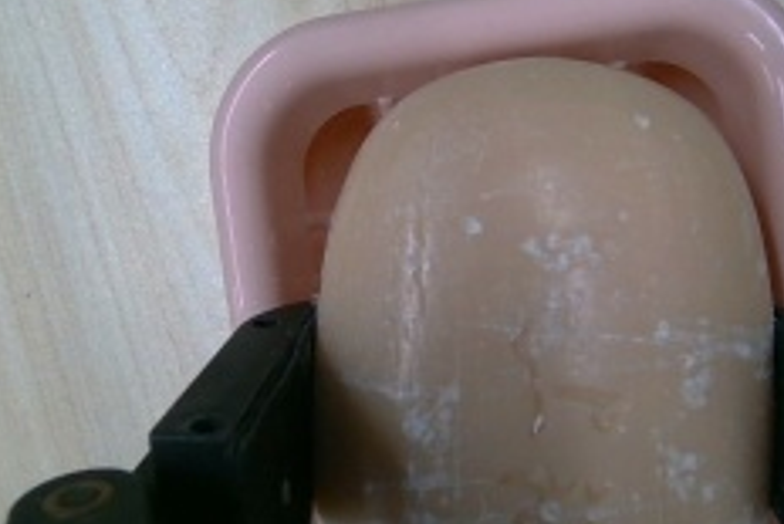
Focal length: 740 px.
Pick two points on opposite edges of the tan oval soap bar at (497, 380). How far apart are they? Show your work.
Actual size ≈ 5.0 cm
Edges: (319, 380), (768, 380)
Apparent size = 768 - 319 = 449 px
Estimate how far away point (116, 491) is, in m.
0.065
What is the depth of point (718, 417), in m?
0.077
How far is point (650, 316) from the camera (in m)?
0.074
